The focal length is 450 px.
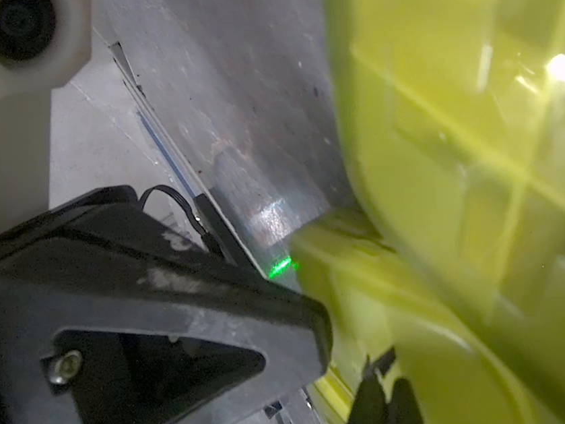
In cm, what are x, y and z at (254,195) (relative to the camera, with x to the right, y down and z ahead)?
(-1.4, -1.0, 26.8)

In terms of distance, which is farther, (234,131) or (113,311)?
(234,131)

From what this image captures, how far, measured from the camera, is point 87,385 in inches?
5.49

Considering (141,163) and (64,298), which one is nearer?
(64,298)

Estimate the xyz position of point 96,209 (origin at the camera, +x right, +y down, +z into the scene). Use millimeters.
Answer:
(-54, -2, 158)

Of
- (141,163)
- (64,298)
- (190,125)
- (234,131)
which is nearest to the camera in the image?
(64,298)

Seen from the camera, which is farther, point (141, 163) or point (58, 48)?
point (141, 163)

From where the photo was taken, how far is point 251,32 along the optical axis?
14.8cm

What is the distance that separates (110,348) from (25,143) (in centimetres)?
5.9

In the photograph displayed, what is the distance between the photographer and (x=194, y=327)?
0.127 m

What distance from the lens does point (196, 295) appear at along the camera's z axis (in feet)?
0.419

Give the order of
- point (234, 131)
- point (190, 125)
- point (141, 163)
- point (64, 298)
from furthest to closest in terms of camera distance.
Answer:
point (141, 163) → point (190, 125) → point (234, 131) → point (64, 298)

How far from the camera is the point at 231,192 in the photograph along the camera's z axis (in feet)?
1.054

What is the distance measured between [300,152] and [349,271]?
61 millimetres

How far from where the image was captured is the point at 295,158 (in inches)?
6.69

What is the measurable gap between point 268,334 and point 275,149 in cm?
8.0

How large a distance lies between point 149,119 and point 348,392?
442mm

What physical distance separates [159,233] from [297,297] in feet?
0.158

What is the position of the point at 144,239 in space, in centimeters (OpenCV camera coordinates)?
(-3.8, 0.6, 14.7)

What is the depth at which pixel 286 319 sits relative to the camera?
0.405 ft

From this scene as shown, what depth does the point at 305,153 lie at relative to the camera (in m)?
0.159

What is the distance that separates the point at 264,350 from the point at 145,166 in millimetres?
563

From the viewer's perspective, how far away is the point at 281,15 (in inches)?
4.82
